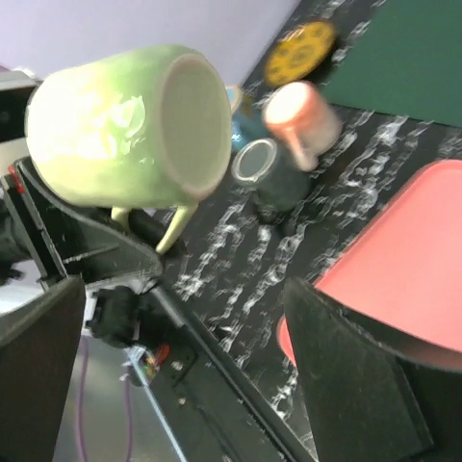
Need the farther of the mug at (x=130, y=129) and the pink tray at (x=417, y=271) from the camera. The pink tray
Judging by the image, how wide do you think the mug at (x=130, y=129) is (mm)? 110mm
